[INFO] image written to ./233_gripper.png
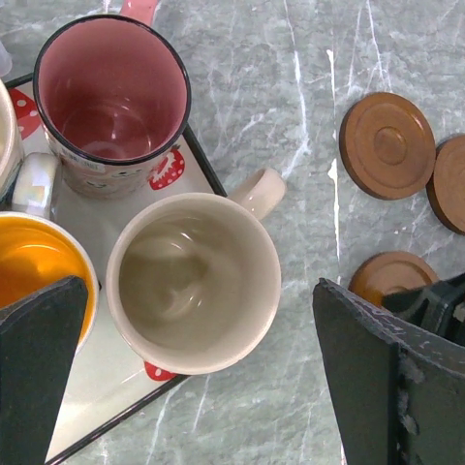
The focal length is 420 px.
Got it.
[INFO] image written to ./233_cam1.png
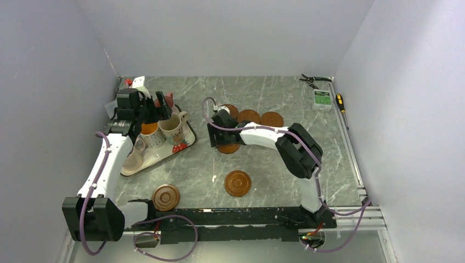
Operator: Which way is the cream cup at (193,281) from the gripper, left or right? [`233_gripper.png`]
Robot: left
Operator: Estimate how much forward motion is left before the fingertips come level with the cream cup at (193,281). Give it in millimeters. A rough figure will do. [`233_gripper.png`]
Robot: 105
